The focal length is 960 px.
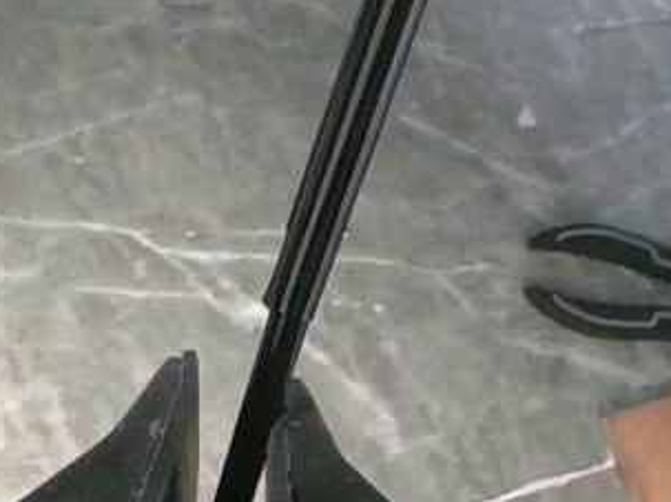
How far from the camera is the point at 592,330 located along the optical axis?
46.7 centimetres

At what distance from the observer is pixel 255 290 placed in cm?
43.2

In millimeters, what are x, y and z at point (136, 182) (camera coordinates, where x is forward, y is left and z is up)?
(433, 91, 31)

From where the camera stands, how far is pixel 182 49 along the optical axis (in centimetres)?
45.8

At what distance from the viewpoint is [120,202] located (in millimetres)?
429

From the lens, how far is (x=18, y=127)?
16.83 inches

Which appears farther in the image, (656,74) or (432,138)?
(656,74)

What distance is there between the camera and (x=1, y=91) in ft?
1.411

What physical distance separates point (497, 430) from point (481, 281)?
70 millimetres

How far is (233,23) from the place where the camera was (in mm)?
469

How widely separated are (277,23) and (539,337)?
19.8cm

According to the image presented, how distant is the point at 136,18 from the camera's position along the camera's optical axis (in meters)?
0.457

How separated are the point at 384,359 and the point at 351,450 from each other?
4.4 centimetres

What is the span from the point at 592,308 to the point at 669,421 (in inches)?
2.46

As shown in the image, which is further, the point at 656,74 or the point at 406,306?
the point at 656,74

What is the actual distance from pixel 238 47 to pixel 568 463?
250 millimetres

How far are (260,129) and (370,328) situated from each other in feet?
0.353

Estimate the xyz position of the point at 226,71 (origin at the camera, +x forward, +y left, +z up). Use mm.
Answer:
(461, 53, 86)

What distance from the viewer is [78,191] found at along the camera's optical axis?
1.397ft

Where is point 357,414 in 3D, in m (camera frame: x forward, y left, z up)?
(0.428, -0.009, -0.073)
